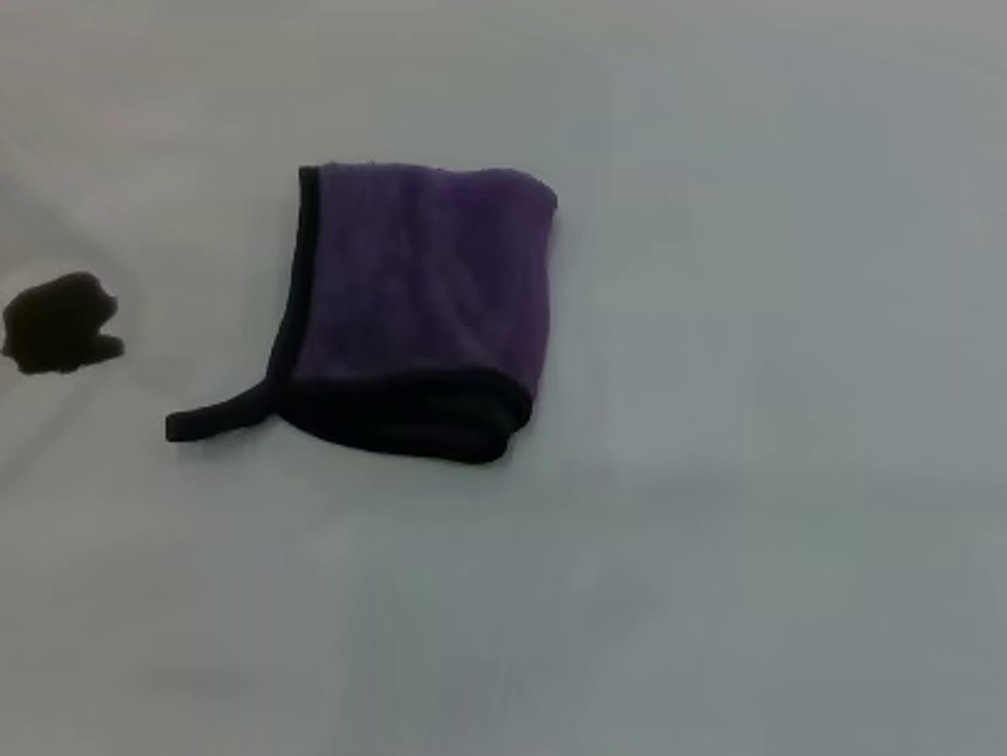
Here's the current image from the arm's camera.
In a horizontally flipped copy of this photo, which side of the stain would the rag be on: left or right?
left
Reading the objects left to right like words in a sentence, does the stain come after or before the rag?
before
